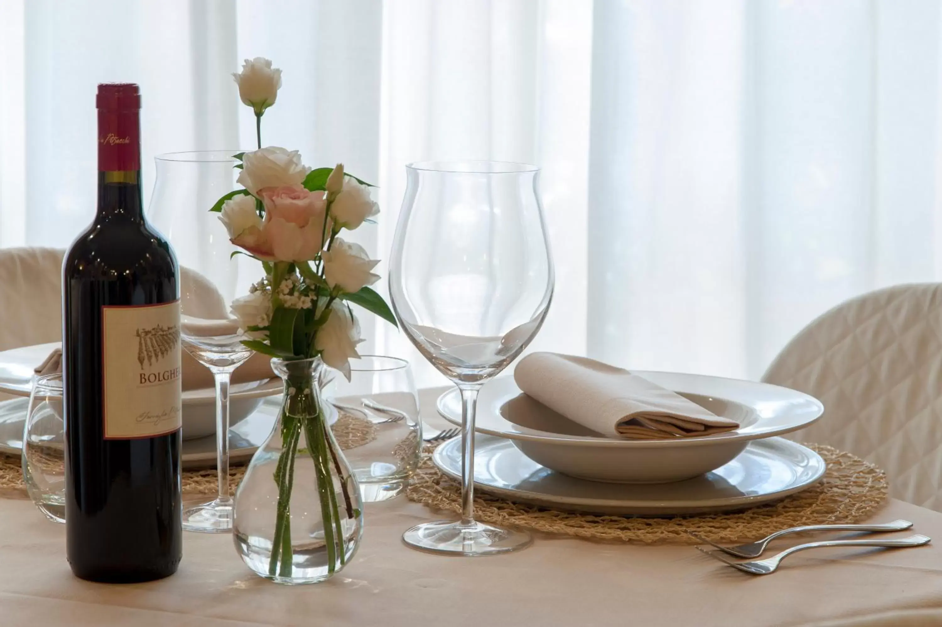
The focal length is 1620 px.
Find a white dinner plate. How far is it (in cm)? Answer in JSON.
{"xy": [622, 499], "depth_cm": 117.9}
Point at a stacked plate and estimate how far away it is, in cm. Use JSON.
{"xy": [640, 465], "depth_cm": 118.5}
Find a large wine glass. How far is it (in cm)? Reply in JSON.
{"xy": [471, 300], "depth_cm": 104.6}
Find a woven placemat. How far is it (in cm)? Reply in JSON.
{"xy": [802, 508], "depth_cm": 119.8}
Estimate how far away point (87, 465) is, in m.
1.012
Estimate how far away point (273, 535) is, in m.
1.026
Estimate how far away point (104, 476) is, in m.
1.010
